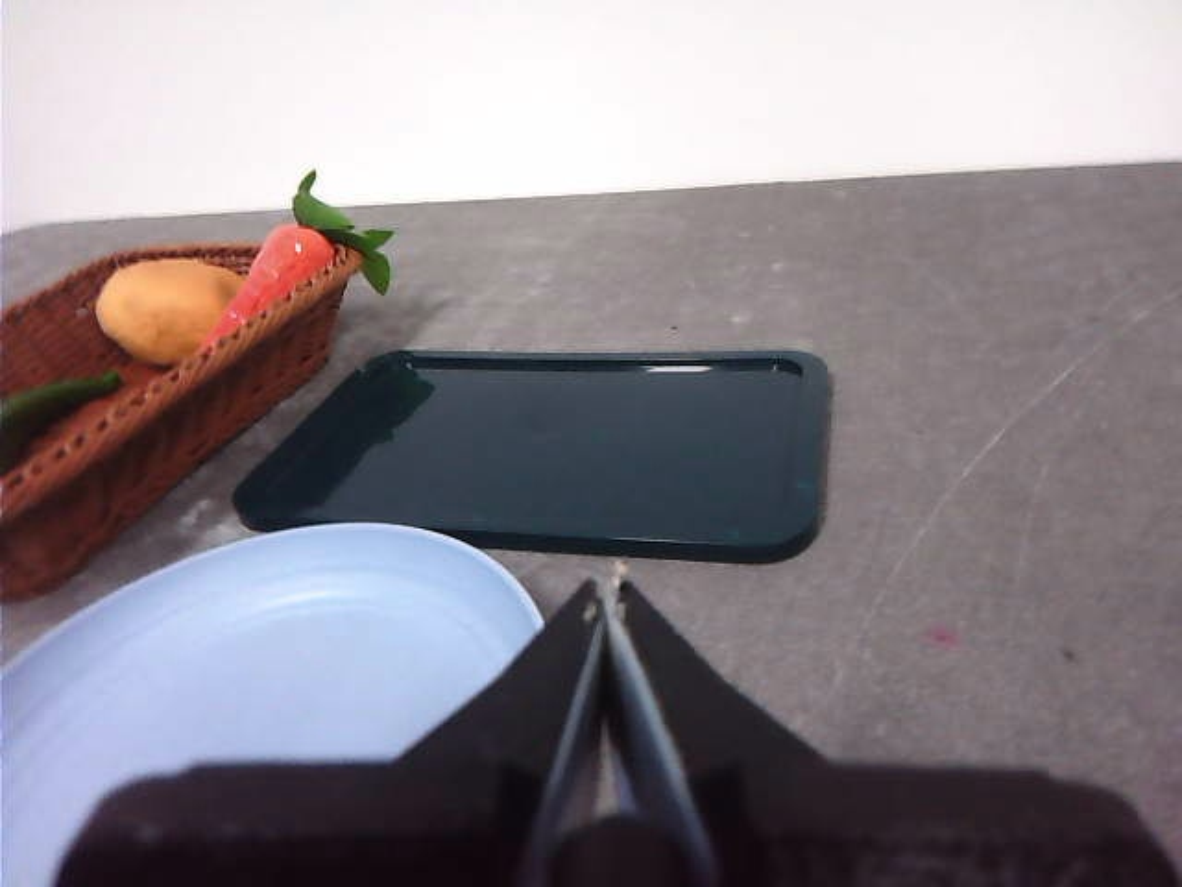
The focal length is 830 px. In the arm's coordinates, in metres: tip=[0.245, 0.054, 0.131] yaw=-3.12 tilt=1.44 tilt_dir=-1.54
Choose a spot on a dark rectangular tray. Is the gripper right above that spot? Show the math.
Dark rectangular tray: pixel (556, 453)
Going straight down, the gripper lands: below the picture
Error right in the picture ≈ -0.032 m
Error up in the picture ≈ 0.236 m
Picture right, in the arm's axes = (cos(yaw), sin(yaw)) = (cos(-3.12), sin(-3.12)) = (-1.000, -0.022)
Picture up, in the arm's axes = (-sin(yaw), cos(yaw)) = (0.022, -1.000)
Move = error right * picture right + error up * picture up = -0.032 * (-1.000, -0.022) + 0.236 * (0.022, -1.000) = (0.037, -0.235) m
New position = tip + move = (0.245, 0.054) + (0.037, -0.235) = (0.282, -0.181) m
Distance to move = sqrt(0.037^2 + (-0.235)^2) = 0.238 m
Lined up (within 0.02 m)? 0.238 >= 0.02, so no
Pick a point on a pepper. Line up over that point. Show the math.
Pepper: pixel (56, 396)
Going straight down, the gripper lands: below the picture
Error right in the picture ≈ -0.311 m
Error up in the picture ≈ 0.311 m
Picture right, in the arm's axes = (cos(yaw), sin(yaw)) = (cos(-3.12), sin(-3.12)) = (-1.000, -0.022)
Picture up, in the arm's axes = (-sin(yaw), cos(yaw)) = (0.022, -1.000)
Move = error right * picture right + error up * picture up = -0.311 * (-1.000, -0.022) + 0.311 * (0.022, -1.000) = (0.318, -0.304) m
New position = tip + move = (0.245, 0.054) + (0.318, -0.304) = (0.563, -0.250) m
Distance to move = sqrt(0.318^2 + (-0.304)^2) = 0.440 m
Lined up before moving (within 0.02 m)? 0.440 >= 0.02, so no
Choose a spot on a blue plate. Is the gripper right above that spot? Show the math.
Blue plate: pixel (242, 647)
Going straight down, the gripper lands: below the picture
Error right in the picture ≈ -0.147 m
Error up in the picture ≈ 0.133 m
Picture right, in the arm's axes = (cos(yaw), sin(yaw)) = (cos(-3.12), sin(-3.12)) = (-1.000, -0.022)
Picture up, in the arm's axes = (-sin(yaw), cos(yaw)) = (0.022, -1.000)
Move = error right * picture right + error up * picture up = -0.147 * (-1.000, -0.022) + 0.133 * (0.022, -1.000) = (0.150, -0.130) m
New position = tip + move = (0.245, 0.054) + (0.150, -0.130) = (0.395, -0.076) m
Distance to move = sqrt(0.150^2 + (-0.130)^2) = 0.198 m
Lined up (within 0.02 m)? 0.198 >= 0.02, so no
